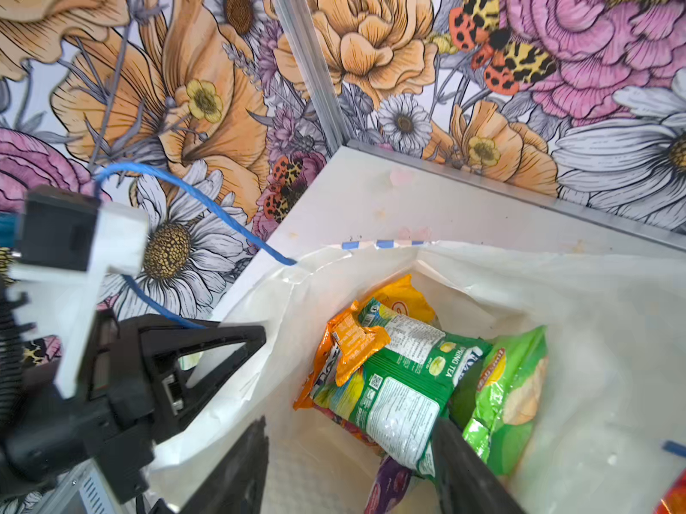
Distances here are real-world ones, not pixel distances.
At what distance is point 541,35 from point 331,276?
1.239ft

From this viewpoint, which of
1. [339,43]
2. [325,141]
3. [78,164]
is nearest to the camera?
[78,164]

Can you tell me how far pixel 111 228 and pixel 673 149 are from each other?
0.572 m

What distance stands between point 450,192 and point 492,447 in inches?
17.36

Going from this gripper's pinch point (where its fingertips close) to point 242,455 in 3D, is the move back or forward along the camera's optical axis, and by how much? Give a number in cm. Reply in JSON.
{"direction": "back", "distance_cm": 1.8}

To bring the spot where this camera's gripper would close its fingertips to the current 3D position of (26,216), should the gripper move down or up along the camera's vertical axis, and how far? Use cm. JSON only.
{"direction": "up", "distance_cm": 7.1}

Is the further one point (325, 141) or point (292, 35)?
point (325, 141)

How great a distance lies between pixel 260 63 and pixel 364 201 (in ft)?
0.999

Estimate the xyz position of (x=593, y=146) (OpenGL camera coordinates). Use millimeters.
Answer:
(355, 145, -410)

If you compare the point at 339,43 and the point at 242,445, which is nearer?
the point at 242,445

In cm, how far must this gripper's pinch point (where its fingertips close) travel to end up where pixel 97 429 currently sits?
12.7

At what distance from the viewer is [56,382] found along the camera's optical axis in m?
0.153

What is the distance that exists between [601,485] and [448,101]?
1.672 feet

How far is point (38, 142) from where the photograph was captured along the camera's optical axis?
373mm

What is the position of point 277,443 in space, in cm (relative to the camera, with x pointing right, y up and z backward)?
(-7.3, -19.5, -31.3)

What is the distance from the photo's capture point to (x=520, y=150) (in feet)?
1.590

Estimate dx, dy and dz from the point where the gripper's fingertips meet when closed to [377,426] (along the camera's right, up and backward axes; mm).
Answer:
(32, -91, -167)

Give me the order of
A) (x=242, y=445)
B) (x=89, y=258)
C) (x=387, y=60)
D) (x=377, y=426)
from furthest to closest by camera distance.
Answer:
(x=387, y=60)
(x=377, y=426)
(x=89, y=258)
(x=242, y=445)

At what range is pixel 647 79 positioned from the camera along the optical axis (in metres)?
0.326

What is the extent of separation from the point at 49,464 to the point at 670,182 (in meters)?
0.660

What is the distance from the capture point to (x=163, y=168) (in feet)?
1.600

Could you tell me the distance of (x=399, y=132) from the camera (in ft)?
2.081

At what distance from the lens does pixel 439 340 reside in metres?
0.278

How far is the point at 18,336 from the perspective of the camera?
139 mm

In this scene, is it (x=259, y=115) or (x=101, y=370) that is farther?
(x=259, y=115)

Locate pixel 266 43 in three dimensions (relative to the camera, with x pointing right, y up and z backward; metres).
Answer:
(-0.137, 0.359, -0.545)

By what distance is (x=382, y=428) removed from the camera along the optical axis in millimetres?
254
